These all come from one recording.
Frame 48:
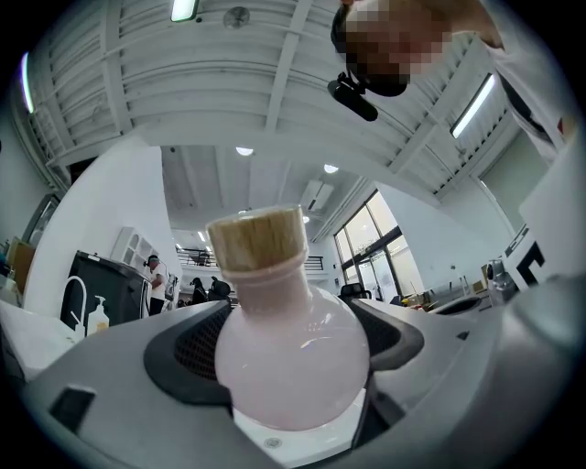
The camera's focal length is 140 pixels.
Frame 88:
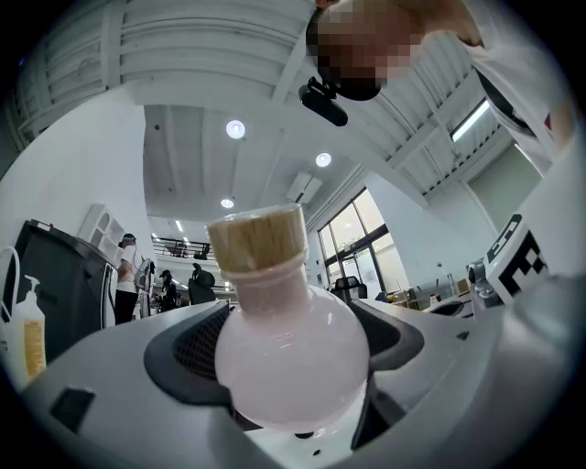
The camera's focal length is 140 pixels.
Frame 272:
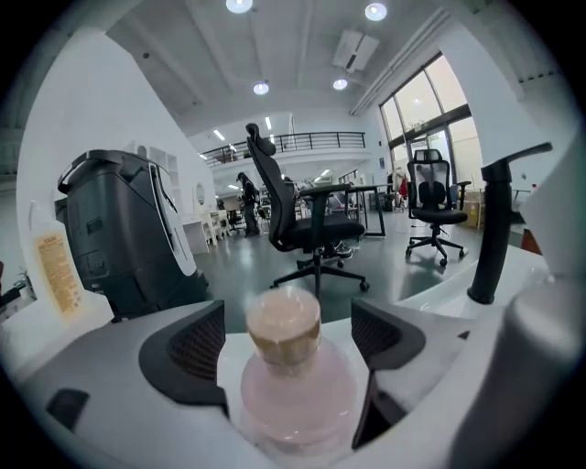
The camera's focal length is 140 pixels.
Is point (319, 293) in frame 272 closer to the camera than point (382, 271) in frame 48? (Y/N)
Y
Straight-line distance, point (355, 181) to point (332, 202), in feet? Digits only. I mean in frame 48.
5.2
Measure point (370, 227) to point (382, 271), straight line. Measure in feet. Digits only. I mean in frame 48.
5.6
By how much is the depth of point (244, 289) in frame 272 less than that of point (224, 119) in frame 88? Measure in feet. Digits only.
8.2
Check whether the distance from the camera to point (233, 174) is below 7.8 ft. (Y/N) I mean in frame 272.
N
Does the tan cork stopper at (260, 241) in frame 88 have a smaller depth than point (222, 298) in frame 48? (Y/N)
Y
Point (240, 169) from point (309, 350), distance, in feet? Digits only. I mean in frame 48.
20.6
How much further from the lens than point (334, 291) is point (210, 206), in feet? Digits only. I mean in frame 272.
8.3
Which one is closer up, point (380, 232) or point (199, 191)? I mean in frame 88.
point (380, 232)
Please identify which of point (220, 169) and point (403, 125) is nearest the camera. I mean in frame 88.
point (403, 125)
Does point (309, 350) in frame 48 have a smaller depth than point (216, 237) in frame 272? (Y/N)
Y
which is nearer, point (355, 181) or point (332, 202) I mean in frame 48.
point (355, 181)
